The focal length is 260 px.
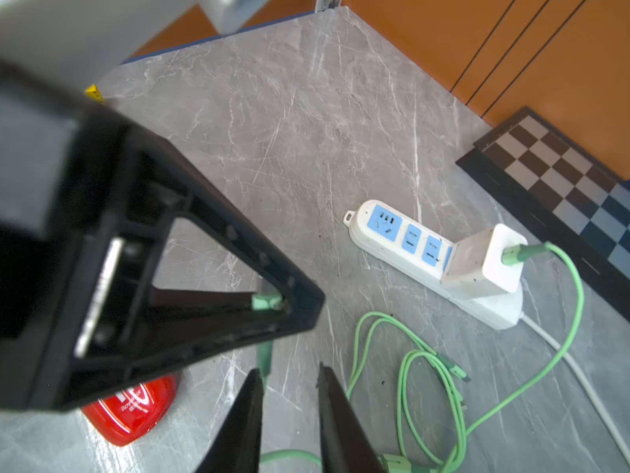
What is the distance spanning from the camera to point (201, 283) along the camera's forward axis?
260 mm

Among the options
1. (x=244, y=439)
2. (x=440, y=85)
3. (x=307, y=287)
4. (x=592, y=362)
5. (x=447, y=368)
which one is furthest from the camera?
(x=440, y=85)

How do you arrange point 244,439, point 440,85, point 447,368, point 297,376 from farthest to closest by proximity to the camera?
point 440,85, point 447,368, point 297,376, point 244,439

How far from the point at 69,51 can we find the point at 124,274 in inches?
2.00

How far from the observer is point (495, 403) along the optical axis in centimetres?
27.7

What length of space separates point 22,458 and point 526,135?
0.646m

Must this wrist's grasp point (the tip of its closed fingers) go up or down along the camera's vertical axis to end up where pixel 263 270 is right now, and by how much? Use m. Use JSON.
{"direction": "up", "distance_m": 0.039}

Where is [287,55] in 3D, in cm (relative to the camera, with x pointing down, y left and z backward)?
(-29.0, 4.9, -44.9)

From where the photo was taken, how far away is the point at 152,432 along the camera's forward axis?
0.204m

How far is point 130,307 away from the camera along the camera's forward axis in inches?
2.56

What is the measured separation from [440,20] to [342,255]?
0.451 metres

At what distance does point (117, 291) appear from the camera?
60 mm

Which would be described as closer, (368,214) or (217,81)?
(368,214)

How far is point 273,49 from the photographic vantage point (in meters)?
0.448

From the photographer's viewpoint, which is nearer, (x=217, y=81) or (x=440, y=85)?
(x=217, y=81)

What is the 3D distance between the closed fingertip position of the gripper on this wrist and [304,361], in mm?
168

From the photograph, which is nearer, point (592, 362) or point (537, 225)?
point (592, 362)

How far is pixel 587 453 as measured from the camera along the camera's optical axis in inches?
10.88

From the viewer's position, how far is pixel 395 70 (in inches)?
19.44

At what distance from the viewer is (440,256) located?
302 mm

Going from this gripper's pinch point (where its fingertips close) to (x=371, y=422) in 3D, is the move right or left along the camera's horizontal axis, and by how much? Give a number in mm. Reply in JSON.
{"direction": "right", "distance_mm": 57}

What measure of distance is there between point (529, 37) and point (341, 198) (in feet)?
1.202

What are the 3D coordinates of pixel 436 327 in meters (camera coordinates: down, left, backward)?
(0.090, -0.127, -0.296)

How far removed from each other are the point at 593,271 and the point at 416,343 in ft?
0.829

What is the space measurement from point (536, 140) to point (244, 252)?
50.1cm

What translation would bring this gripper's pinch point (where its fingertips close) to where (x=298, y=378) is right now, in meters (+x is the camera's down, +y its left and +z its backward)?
(0.073, 0.008, -0.149)

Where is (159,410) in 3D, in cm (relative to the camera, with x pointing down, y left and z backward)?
(12.3, 11.9, -19.4)
